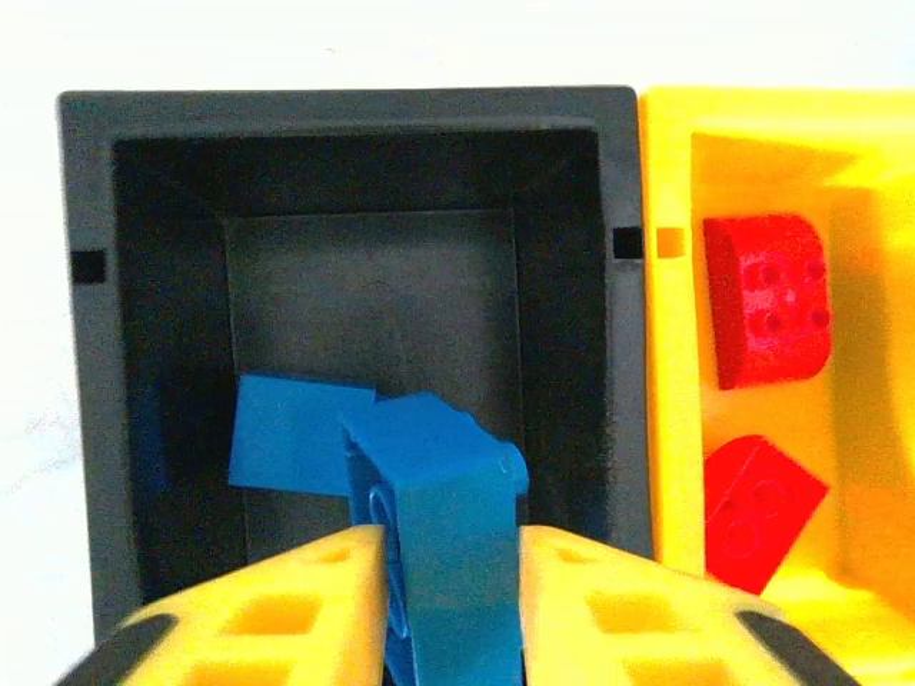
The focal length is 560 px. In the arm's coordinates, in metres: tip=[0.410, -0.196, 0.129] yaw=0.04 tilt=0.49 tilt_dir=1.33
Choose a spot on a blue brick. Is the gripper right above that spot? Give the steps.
Blue brick: pixel (448, 529)
Going straight down, the gripper lands at: (453, 557)
Error right in the picture ≈ -0.002 m
Error up in the picture ≈ 0.008 m
Picture right, in the arm's axes = (cos(yaw), sin(yaw)) = (cos(0.04), sin(0.04)) = (0.999, 0.040)
Picture up, in the arm's axes = (-sin(yaw), cos(yaw)) = (-0.040, 0.999)
Move = error right × picture right + error up × picture up = -0.002 × (0.999, 0.040) + 0.008 × (-0.040, 0.999) = (-0.002, 0.008) m
Goal = tip + move = (0.410, -0.196) + (-0.002, 0.008) = (0.408, -0.188) m
Distance to move = √((-0.002)² + 0.008²) = 0.008 m
Lined up (within 0.02 m)? 0.008 < 0.02, so yes
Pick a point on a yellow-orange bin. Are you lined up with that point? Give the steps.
Yellow-orange bin: pixel (665, 172)
Going straight down, the gripper lands at: (453, 557)
Error right in the picture ≈ 0.051 m
Error up in the picture ≈ 0.074 m
Picture right, in the arm's axes = (cos(yaw), sin(yaw)) = (cos(0.04), sin(0.04)) = (0.999, 0.040)
Picture up, in the arm's axes = (-sin(yaw), cos(yaw)) = (-0.040, 0.999)
Move = error right × picture right + error up × picture up = 0.051 × (0.999, 0.040) + 0.074 × (-0.040, 0.999) = (0.048, 0.076) m
Goal = tip + move = (0.410, -0.196) + (0.048, 0.076) = (0.458, -0.120) m
Distance to move = √(0.048² + 0.076²) = 0.090 m
Lined up (within 0.02 m)? 0.090 ≥ 0.02, so no
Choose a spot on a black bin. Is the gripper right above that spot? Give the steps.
Black bin: pixel (86, 358)
Going straight down, the gripper lands at: (453, 557)
Error right in the picture ≈ -0.070 m
Error up in the picture ≈ 0.034 m
Picture right, in the arm's axes = (cos(yaw), sin(yaw)) = (cos(0.04), sin(0.04)) = (0.999, 0.040)
Picture up, in the arm's axes = (-sin(yaw), cos(yaw)) = (-0.040, 0.999)
Move = error right × picture right + error up × picture up = -0.070 × (0.999, 0.040) + 0.034 × (-0.040, 0.999) = (-0.071, 0.031) m
Goal = tip + move = (0.410, -0.196) + (-0.071, 0.031) = (0.339, -0.165) m
Distance to move = √((-0.071)² + 0.031²) = 0.077 m
Lined up (within 0.02 m)? 0.077 ≥ 0.02, so no
